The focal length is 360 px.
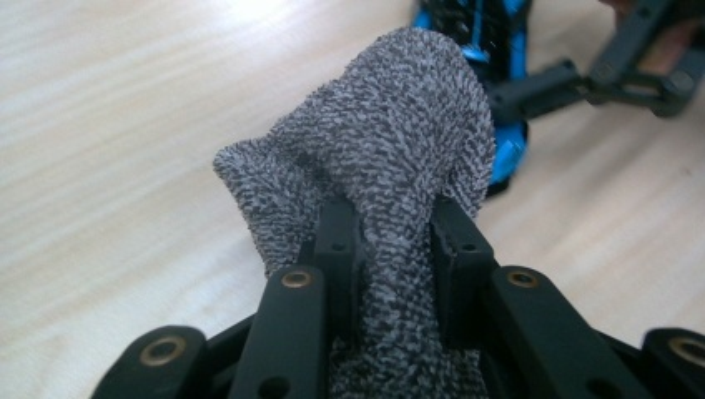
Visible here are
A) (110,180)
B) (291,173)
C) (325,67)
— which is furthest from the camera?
(325,67)

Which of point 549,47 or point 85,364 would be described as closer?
point 85,364

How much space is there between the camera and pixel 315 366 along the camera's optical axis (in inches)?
1.92

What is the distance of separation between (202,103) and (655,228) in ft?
0.81

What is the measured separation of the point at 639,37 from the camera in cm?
13.1

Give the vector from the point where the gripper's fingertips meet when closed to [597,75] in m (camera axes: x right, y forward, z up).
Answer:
(0.084, 0.024, 0.055)

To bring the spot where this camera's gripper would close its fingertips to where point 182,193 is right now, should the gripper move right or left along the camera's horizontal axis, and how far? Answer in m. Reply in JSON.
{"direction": "left", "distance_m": 0.092}

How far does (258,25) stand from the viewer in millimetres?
214

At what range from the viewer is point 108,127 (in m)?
0.18

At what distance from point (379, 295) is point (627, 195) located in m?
0.18

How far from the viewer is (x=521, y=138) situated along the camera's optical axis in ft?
0.54

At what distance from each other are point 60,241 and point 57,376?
0.06 metres

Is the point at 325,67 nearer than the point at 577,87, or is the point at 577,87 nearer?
the point at 577,87

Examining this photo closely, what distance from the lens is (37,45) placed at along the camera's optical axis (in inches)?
7.71

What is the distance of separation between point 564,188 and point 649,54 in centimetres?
7.3

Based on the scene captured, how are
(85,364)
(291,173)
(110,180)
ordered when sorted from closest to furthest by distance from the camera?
(291,173) → (85,364) → (110,180)

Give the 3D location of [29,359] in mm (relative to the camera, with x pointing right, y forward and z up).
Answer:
(-129, 143, -64)

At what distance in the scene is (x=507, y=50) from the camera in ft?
0.60

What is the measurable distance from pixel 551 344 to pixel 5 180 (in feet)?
0.74

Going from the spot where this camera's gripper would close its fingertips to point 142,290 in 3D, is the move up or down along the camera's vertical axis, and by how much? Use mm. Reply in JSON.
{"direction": "down", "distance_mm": 32}

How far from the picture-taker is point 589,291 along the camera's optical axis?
0.561 ft

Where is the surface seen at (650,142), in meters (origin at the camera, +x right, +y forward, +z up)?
(0.171, 0.205, 0.033)

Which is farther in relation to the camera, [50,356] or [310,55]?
[310,55]

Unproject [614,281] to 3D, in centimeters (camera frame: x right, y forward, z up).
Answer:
(12.7, 17.4, -4.0)

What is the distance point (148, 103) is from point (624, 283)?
0.26 meters

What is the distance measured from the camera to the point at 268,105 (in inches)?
7.64

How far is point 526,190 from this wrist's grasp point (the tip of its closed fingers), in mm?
110
